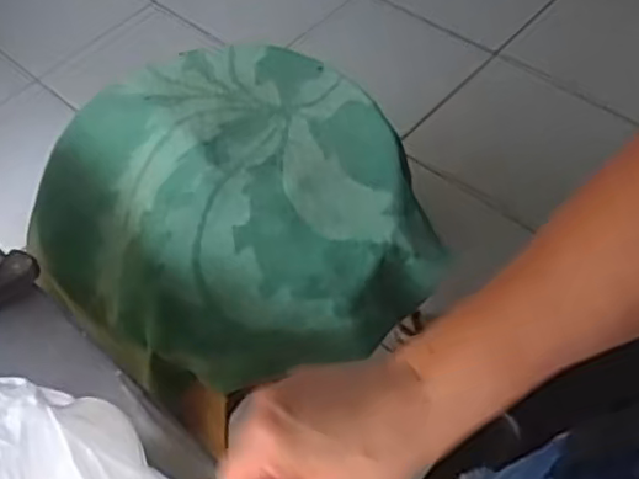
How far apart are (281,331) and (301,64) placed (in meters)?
0.399

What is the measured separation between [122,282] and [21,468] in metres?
0.396

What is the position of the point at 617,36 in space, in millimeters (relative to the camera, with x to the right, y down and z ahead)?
(708, -494, 1970)

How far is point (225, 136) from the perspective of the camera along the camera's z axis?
989 mm

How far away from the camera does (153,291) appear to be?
876 millimetres

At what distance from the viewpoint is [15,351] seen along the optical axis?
2.298ft

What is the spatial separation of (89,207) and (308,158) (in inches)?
11.11

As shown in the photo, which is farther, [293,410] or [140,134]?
[140,134]

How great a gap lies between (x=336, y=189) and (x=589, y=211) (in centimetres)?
56.4

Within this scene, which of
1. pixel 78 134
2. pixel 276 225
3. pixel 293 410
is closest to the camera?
pixel 293 410

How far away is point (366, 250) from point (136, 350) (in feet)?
0.953

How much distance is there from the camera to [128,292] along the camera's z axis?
34.13 inches

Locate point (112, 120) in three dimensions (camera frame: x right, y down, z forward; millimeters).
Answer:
(-279, -161, 1027)

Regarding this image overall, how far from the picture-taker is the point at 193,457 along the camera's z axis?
66.7cm

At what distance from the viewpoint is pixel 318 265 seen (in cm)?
91.2

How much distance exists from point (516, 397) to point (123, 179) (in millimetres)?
667

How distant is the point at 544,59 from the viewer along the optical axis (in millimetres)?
1928

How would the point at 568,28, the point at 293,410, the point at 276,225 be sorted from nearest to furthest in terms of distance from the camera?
the point at 293,410 < the point at 276,225 < the point at 568,28

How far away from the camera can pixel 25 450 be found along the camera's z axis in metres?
0.482

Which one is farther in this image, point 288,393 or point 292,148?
point 292,148

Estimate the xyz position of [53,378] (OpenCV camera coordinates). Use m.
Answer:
(-0.240, 0.125, 0.697)

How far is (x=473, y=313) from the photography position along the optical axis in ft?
1.414

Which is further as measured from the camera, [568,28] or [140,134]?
[568,28]
